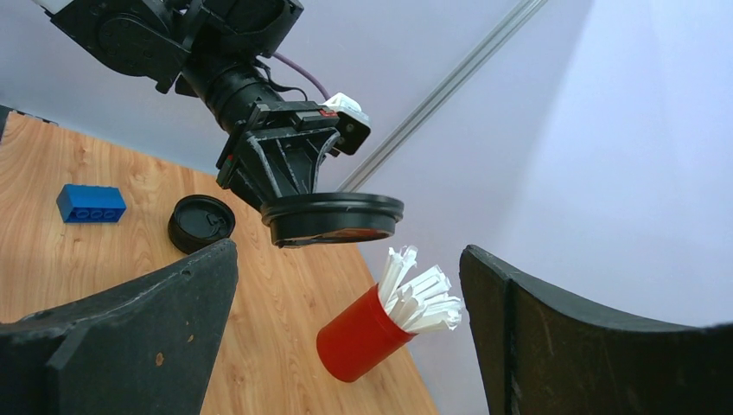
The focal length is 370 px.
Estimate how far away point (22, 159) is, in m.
0.483
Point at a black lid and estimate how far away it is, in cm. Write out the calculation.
Pixel: (202, 220)
Edge pixels: (169, 233), (228, 207)
Size in pixels = sqrt((228 - 169)**2 + (233 - 207)**2) = 64 px
Actual size ~ 9.6 cm
Depth = focal length * actual size / size in pixels = 370 * 9.6 / 64 = 55.5 cm
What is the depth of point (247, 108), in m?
0.296
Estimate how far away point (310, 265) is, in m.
0.778
